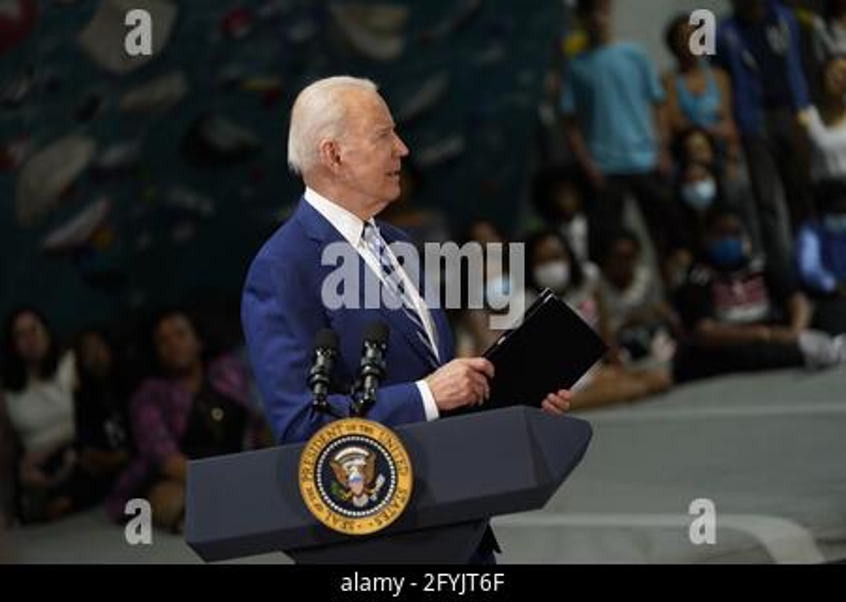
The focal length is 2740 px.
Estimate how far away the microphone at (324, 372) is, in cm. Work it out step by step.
Opposite edges: (324, 328), (321, 412)
Physical span across the line of sight: about 11.5 cm
Span in the image = sqrt((324 - 321)^2 + (412 - 328)^2) = 84 px
Distance = focal length * physical span / span in the image = 2740 * 11.5 / 84 = 375.1 cm
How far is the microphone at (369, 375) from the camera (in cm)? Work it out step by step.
Opposite edges: (380, 322), (362, 417)
Physical span across the line of sight: about 13.3 cm
Span in the image = sqrt((380 - 362)^2 + (417 - 322)^2) = 97 px
Distance = focal length * physical span / span in the image = 2740 * 13.3 / 97 = 375.7 cm
